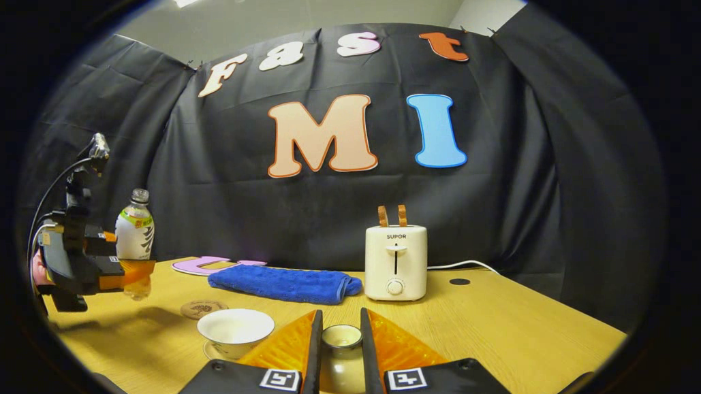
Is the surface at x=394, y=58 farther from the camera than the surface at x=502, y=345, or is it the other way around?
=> the surface at x=394, y=58
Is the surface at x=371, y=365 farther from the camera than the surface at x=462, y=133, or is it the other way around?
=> the surface at x=462, y=133
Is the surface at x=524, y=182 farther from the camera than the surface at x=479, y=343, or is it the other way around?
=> the surface at x=524, y=182
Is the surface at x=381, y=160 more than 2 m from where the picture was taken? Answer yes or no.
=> no
